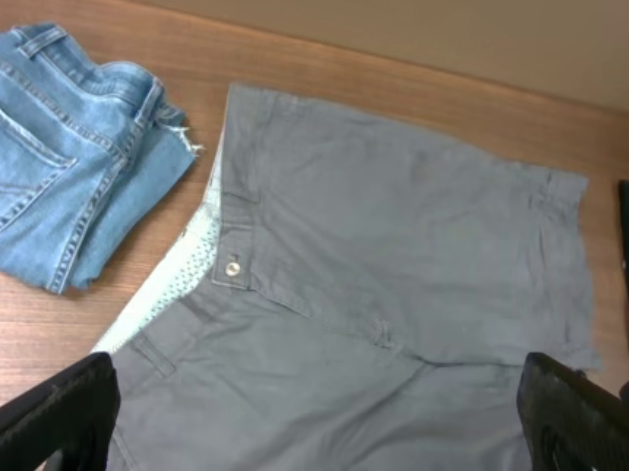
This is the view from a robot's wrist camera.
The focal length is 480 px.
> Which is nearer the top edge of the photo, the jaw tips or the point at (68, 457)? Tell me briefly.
The jaw tips are nearer the top of the photo than the point at (68, 457).
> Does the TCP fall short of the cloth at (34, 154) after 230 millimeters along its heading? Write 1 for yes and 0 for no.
1
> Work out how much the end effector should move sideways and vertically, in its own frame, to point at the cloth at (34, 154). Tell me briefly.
Move 266 millimeters left and 74 millimeters down.
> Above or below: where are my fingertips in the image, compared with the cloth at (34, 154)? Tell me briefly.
The fingertips appear below the cloth at (34, 154) in the image.
